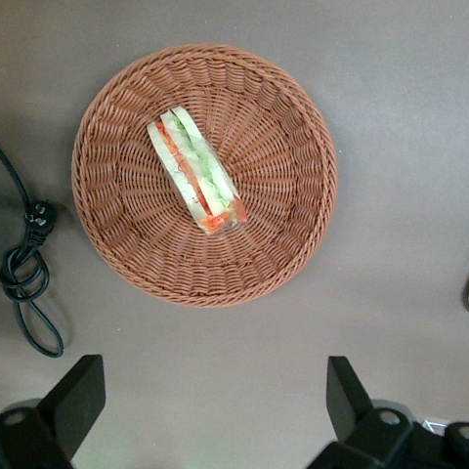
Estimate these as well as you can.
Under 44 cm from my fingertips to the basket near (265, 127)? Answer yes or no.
yes
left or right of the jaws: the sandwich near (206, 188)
left
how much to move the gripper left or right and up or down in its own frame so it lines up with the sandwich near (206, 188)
0.025 m to the left / 0.067 m up
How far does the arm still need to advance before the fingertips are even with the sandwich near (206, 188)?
0.210 m
